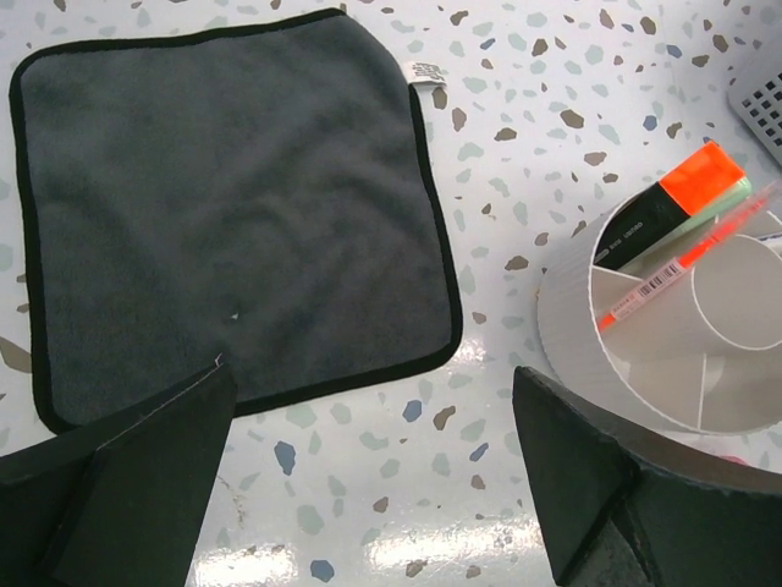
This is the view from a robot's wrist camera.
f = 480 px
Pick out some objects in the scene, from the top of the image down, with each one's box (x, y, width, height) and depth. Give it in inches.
1. dark gray cloth: [11, 11, 450, 417]; 13.4 in
2. black and orange highlighter: [594, 142, 150, 128]; 10.1 in
3. orange pen: [597, 181, 185, 150]; 8.6 in
4. white pen holder: [538, 205, 244, 229]; 10.2 in

